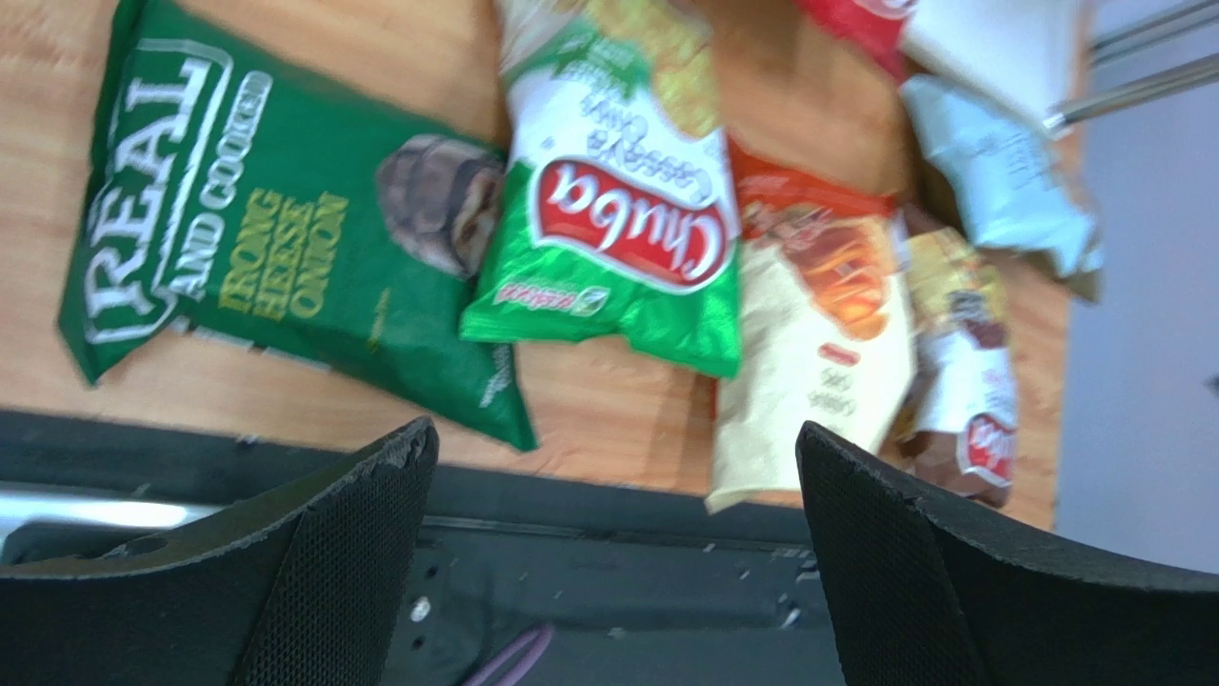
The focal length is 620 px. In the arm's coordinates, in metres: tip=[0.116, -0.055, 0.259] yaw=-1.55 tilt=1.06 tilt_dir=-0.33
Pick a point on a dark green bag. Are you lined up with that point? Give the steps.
Dark green bag: pixel (289, 217)
Going straight down, the gripper lands at: (391, 411)
Gap right in the image ≈ -0.063 m
Gap up in the image ≈ 0.086 m
Image right, in the arm's axes = (cos(yaw), sin(yaw)) = (cos(-1.55), sin(-1.55)) = (0.021, -1.000)
Image up, in the arm's axes = (-sin(yaw), cos(yaw)) = (1.000, 0.021)
Move = gap right · image right + gap up · image up = -0.063 · (0.021, -1.000) + 0.086 · (1.000, 0.021) = (0.085, 0.065) m
Goal = tip + move = (0.116, -0.055) + (0.085, 0.065) = (0.201, 0.010) m
Distance to move = √(0.085² + 0.065²) = 0.107 m
Lined up (within 0.02 m)? 0.107 ≥ 0.02, so no
